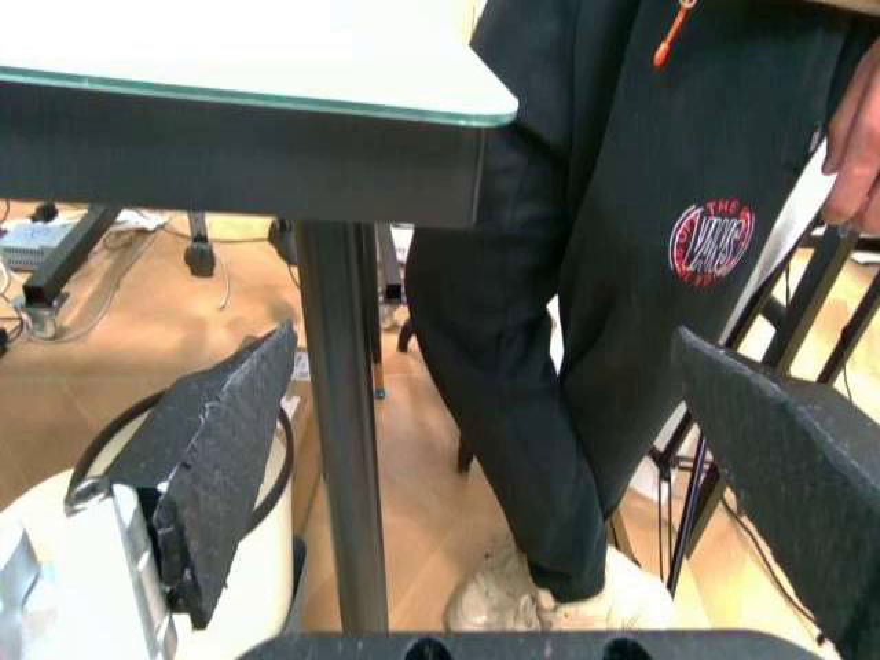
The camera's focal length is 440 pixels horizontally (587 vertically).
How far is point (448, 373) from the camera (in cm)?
56.4
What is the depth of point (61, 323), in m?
1.270
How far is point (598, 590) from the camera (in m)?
0.667
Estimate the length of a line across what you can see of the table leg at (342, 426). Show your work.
Actual span ≈ 4.1 cm
Edges: (320, 429), (374, 423)
Apparent span = √((374 - 320)² + (429 - 423)²) = 54 px
